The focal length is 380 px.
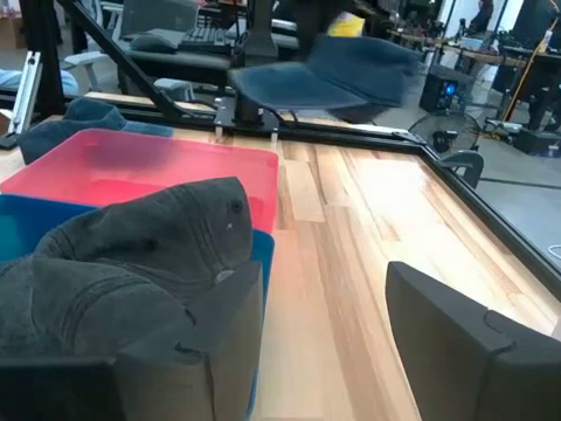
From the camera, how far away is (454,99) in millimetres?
4297

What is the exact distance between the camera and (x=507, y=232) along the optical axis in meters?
0.524

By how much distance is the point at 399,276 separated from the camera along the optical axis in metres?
0.095

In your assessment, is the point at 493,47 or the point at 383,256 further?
the point at 493,47

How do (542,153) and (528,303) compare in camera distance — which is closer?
(528,303)

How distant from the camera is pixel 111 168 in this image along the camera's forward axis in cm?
53.0

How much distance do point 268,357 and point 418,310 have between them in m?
0.263

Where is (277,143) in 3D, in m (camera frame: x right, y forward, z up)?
(-0.005, 0.753, 0.133)

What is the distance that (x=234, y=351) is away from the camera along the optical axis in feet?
0.227

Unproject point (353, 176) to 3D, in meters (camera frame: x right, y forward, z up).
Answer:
(0.128, 0.660, 0.060)

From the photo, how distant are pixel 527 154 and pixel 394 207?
420.6 cm

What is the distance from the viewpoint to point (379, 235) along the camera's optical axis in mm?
504

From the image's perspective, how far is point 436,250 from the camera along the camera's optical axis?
49.0cm

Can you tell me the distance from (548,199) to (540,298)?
10.819ft

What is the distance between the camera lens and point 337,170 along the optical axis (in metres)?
0.676

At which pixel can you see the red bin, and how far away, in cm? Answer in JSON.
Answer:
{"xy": [138, 158], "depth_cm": 52.2}

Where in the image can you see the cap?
(319, 68)

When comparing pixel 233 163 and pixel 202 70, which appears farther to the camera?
pixel 202 70

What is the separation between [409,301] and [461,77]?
482.8 cm
